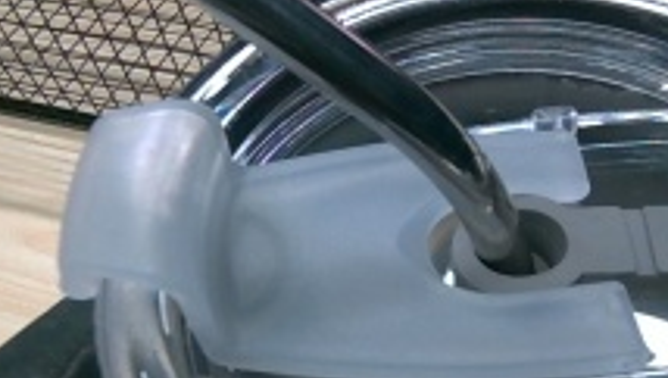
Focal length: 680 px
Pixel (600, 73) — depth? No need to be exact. 10 cm, roughly.
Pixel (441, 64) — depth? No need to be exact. 10 cm, roughly.
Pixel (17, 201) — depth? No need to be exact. 32 cm, roughly.
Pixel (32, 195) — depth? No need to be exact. 32 cm, roughly.
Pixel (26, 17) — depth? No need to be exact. 41 cm, roughly.
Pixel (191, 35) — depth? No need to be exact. 37 cm, roughly.
